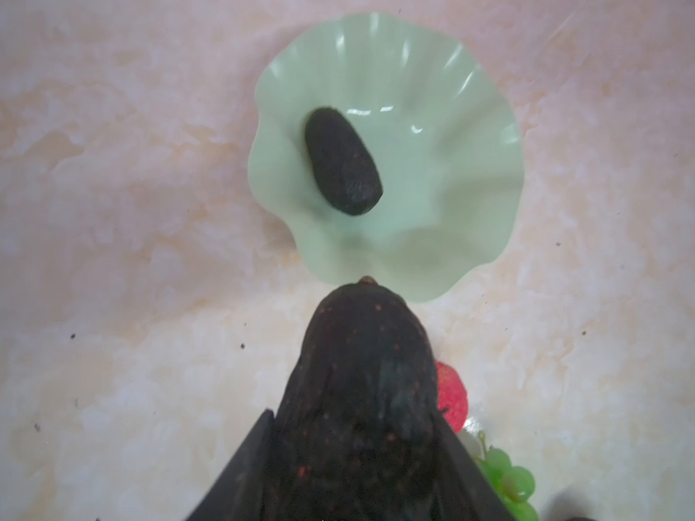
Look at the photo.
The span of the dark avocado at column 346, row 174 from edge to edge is 47 mm.
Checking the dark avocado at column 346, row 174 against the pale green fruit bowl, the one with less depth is the dark avocado.
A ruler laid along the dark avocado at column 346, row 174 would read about 92 mm.
